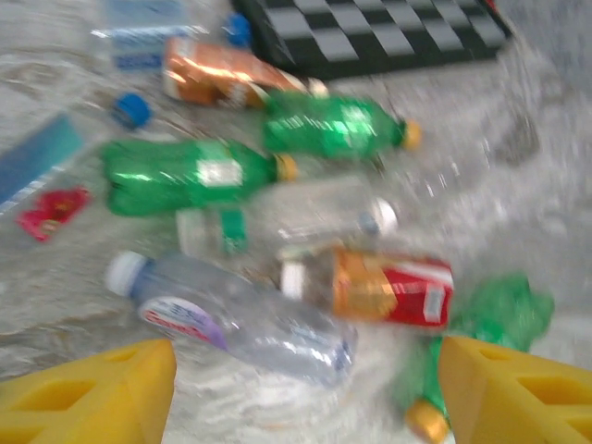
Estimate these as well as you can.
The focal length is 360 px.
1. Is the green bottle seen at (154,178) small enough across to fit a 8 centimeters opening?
Yes
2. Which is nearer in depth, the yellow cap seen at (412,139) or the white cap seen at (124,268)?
The white cap
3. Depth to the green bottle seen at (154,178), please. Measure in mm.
272 millimeters
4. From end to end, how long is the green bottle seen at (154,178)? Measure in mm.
156 millimeters
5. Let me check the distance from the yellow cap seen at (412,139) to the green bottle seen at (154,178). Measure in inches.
9.8 inches
